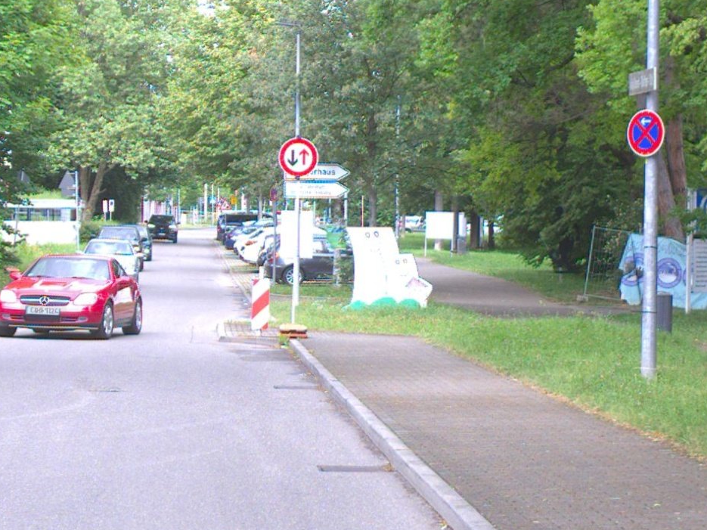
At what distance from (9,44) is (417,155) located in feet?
37.1

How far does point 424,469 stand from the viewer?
1717cm

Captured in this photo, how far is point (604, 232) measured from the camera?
77.5m

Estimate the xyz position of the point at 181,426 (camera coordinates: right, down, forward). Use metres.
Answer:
(-1.44, 1.35, 21.72)

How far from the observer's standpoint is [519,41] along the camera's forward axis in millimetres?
59704

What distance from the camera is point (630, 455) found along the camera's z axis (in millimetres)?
17607

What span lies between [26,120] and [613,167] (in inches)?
890

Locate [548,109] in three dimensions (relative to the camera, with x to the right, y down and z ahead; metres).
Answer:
(4.89, -3.88, 65.25)

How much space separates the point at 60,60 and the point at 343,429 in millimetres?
40599

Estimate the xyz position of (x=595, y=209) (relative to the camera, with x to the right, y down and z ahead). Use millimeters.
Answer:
(7132, -1631, 76872)

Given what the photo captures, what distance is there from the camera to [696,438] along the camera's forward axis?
18.3 meters

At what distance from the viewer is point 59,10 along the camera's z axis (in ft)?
206

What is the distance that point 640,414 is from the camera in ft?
68.4

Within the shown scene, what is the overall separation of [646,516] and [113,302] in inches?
1011

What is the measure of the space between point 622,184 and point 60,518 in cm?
6303

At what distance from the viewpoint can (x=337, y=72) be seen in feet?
180

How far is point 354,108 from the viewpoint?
184 feet
